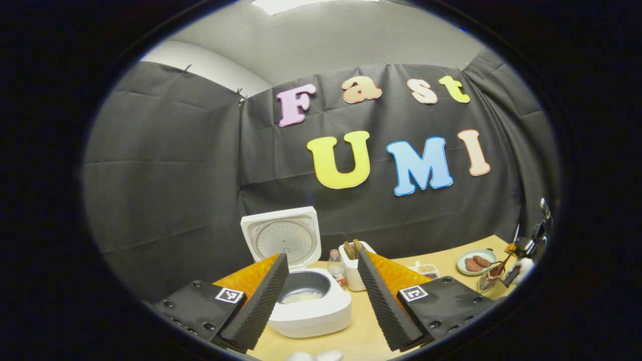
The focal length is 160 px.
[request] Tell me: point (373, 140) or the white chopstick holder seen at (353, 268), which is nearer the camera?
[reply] It looks like the white chopstick holder seen at (353, 268) is nearer.
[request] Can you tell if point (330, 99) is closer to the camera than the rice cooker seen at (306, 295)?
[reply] no
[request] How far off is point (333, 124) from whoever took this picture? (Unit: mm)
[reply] Its depth is about 910 millimeters.
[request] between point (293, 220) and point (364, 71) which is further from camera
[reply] Point (364, 71) lies farther out.
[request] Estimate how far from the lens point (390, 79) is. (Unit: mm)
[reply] 769 millimeters or so.
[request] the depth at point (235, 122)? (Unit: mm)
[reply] Roughly 1083 millimeters.
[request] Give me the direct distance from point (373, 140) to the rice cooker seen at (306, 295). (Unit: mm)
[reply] Best guess: 919 millimeters.
